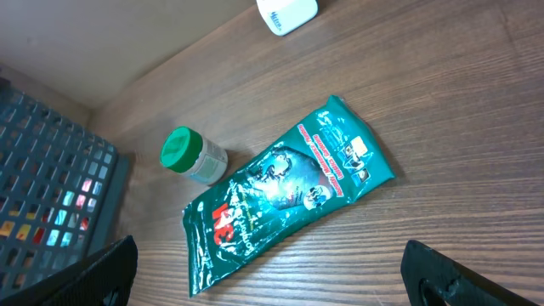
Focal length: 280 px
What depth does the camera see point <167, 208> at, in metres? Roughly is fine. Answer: 0.48 m.
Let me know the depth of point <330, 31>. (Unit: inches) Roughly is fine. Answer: Depth: 17 in.
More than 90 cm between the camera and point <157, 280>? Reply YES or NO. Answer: NO.
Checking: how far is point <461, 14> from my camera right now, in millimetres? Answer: About 315 mm.
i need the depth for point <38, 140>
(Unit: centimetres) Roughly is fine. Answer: Approximately 50 cm.
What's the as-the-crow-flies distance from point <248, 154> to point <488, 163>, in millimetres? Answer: Roughly 289 mm in a straight line.
